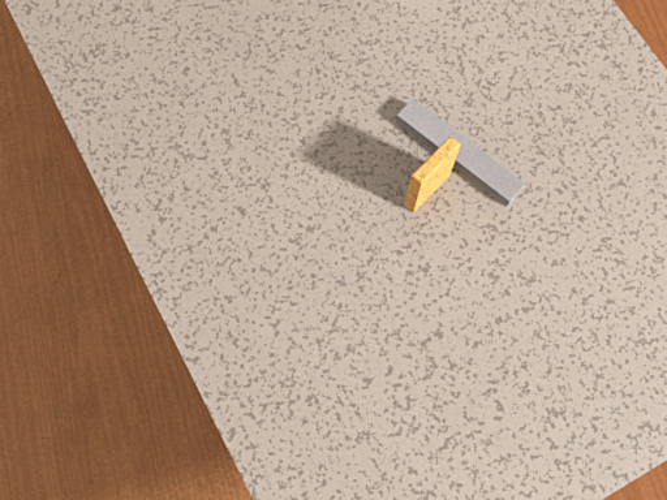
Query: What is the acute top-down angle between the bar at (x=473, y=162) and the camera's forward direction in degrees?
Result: About 49°
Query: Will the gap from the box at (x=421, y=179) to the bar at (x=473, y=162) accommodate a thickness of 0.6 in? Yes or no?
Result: No
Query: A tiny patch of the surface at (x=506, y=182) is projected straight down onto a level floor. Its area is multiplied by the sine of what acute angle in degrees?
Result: About 90°
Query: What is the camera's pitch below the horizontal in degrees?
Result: About 72°
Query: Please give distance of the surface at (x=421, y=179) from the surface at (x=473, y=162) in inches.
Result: About 2.5 in
